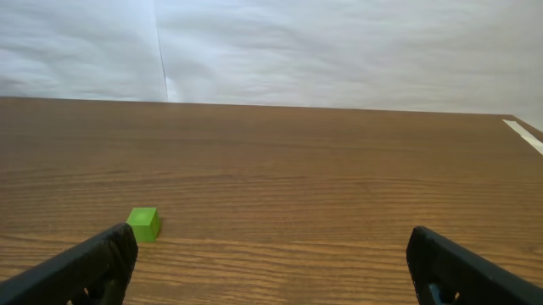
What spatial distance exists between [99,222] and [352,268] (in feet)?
0.96

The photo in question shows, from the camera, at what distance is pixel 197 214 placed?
1.122ft

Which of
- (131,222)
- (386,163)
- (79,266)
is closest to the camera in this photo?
(79,266)

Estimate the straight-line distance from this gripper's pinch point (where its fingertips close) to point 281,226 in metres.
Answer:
0.24

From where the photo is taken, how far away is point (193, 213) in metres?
0.34

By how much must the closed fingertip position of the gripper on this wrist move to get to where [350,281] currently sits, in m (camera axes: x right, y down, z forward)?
(0.079, 0.093, 0.172)

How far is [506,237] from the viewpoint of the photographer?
32.7 centimetres

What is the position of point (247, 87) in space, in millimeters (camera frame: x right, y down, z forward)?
(-50, -149, 612)

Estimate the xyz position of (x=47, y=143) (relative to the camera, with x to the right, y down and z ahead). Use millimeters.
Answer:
(-379, -20, 470)

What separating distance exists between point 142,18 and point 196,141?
0.28m

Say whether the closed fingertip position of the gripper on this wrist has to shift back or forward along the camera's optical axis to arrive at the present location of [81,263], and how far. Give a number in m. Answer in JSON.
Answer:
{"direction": "back", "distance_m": 0.026}

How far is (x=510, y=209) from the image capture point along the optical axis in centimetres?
36.8

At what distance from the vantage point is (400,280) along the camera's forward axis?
27.3 centimetres

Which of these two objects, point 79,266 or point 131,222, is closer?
point 79,266

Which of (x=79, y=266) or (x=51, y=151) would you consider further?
(x=51, y=151)

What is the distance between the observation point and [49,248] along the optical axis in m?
0.29

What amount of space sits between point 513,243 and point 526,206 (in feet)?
0.30

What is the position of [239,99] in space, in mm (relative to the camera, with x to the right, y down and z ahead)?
(-69, -126, 628)

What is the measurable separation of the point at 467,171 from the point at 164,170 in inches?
18.70

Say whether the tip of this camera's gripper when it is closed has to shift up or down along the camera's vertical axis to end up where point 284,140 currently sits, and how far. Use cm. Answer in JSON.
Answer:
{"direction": "up", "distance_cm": 5.8}

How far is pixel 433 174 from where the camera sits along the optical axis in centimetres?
42.7

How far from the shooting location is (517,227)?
13.41 inches

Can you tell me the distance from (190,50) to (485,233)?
576 mm

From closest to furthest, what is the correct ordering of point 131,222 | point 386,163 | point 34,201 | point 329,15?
point 131,222, point 34,201, point 386,163, point 329,15

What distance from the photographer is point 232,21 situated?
1.762ft

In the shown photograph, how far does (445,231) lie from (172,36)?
1.868ft

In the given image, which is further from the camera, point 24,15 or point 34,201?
point 24,15
